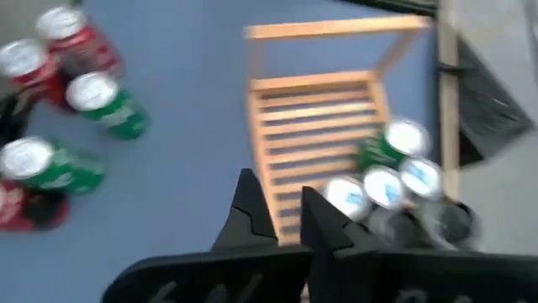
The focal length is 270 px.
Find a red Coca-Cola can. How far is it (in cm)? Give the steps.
Position in the image: (82, 46)
Edges: (62, 61), (99, 30)
Size in the image = sqrt((99 - 62)^2 + (61 - 30)^2) = 48 px
Physical size ≈ 7.0 cm
Distance from the camera = focal length * physical size / size in the image = 270 * 7.0 / 48 = 39.4 cm
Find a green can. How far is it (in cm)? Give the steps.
Position in the image: (96, 96)
Edges: (75, 78), (142, 133)
Size in the image = sqrt((142 - 75)^2 + (133 - 78)^2) = 87 px
Physical size ≈ 12.5 cm
Distance from the camera = focal length * physical size / size in the image = 270 * 12.5 / 87 = 38.8 cm
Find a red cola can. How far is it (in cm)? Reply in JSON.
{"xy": [34, 209], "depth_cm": 35.1}
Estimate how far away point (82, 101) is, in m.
0.349
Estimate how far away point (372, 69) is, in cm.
51.8
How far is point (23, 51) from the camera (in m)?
0.359
